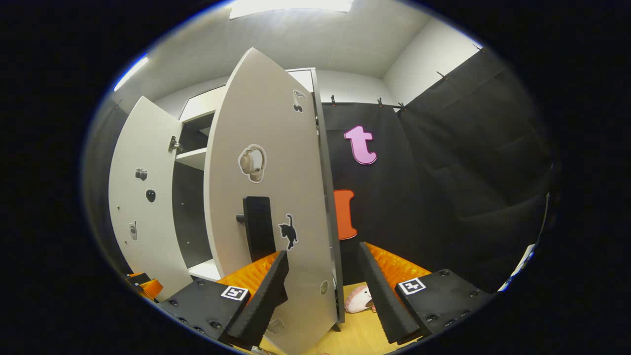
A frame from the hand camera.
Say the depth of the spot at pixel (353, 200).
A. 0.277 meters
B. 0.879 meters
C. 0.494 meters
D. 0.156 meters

B. 0.879 meters

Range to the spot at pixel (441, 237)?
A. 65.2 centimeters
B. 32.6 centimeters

A. 65.2 centimeters

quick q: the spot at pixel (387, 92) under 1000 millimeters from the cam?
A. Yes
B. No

B. No

